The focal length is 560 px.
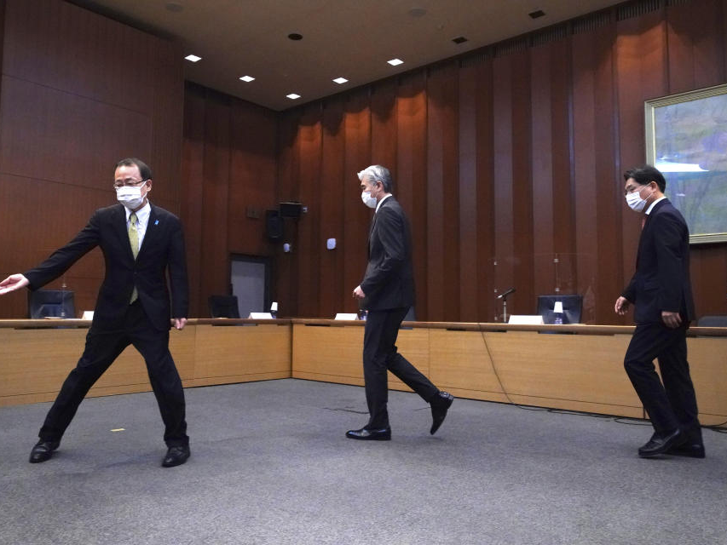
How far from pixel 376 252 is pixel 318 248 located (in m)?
5.97

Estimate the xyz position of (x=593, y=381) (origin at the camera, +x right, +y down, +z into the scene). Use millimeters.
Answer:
(1626, 768, 3990)

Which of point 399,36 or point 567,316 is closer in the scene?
point 567,316

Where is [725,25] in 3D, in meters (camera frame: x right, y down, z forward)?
(3.57, -2.44, 5.60)

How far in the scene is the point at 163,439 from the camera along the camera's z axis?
9.25 ft

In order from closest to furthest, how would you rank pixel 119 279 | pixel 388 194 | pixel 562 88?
pixel 119 279 → pixel 388 194 → pixel 562 88

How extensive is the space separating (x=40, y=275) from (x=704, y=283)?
5786 millimetres

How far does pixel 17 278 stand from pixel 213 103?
7.09m

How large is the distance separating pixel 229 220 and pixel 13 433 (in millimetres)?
5990

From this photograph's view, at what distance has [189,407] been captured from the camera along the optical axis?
396 cm

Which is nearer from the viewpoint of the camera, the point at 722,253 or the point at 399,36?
the point at 722,253

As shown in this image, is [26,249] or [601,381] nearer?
[601,381]

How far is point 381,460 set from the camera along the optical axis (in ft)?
8.17

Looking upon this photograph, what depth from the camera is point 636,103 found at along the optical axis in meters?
6.11

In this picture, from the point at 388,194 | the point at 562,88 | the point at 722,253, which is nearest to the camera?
the point at 388,194

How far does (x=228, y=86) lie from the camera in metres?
8.57

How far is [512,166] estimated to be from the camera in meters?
6.92

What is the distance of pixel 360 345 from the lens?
543 cm

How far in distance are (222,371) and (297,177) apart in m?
4.59

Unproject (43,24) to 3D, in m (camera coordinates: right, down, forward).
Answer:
(-3.43, -2.66, 5.91)

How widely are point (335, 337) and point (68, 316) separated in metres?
2.47

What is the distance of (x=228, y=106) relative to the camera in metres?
8.87

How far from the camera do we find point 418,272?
7.67 meters
